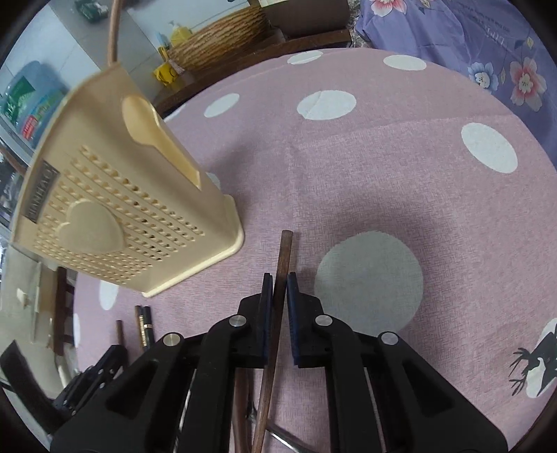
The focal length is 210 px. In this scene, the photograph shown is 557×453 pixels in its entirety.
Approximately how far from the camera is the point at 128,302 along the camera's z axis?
193 mm

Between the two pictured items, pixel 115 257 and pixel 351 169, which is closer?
pixel 115 257

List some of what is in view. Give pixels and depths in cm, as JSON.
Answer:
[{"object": "cream holder", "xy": [115, 208], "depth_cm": 9.2}]

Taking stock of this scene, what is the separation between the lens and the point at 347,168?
166mm

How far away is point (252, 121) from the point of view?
9.88 inches

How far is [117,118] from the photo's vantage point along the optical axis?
2.57 inches

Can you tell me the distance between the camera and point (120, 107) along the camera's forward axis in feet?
0.228

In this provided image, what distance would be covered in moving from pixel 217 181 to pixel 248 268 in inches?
4.24

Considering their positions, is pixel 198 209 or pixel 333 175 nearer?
pixel 198 209

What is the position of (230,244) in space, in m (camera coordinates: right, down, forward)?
(-0.038, 0.015, 0.163)

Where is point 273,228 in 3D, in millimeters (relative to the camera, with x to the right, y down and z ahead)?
(-4, 3, 165)

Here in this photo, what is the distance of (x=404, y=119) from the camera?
0.549ft

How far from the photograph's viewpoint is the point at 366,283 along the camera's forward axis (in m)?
0.122

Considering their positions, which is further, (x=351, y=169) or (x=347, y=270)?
(x=351, y=169)

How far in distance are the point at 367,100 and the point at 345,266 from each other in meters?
0.187

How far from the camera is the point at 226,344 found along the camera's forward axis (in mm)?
62

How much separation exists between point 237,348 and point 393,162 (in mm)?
167

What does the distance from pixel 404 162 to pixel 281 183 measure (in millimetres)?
107
